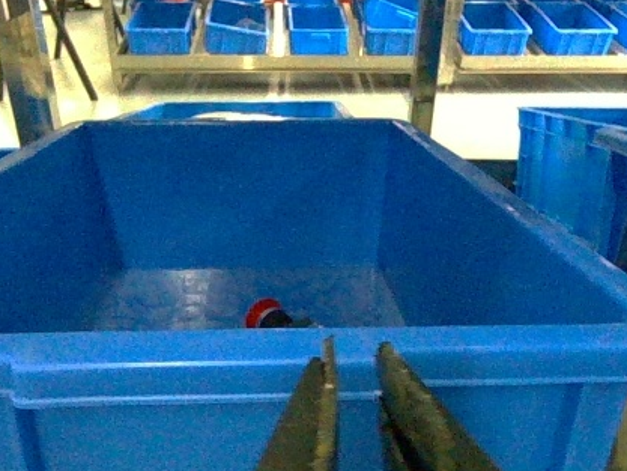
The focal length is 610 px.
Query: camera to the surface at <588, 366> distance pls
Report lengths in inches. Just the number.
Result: 8.2
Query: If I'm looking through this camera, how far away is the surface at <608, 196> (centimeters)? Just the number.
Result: 66.1
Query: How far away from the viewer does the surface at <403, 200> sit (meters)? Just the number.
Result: 0.585
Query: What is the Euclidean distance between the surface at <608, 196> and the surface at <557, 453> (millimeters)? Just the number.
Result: 501
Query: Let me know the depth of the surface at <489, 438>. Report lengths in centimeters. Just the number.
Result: 22.8
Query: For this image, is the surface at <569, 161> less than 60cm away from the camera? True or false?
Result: false
